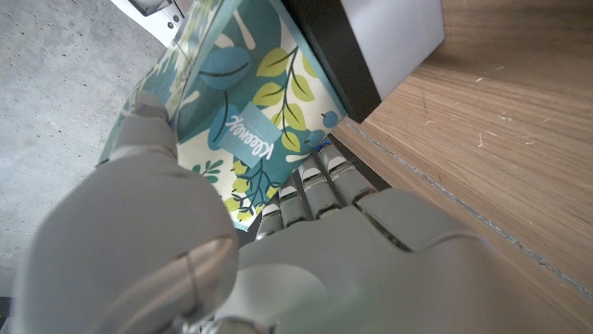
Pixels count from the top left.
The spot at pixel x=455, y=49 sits 15 centimetres from the camera.
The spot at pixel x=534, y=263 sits 27 centimetres from the camera.
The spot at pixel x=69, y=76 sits 66 centimetres from the camera.
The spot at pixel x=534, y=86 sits 13 centimetres from the camera.
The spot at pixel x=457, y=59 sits 15 centimetres from the camera.
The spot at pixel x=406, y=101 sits 25 centimetres from the camera.
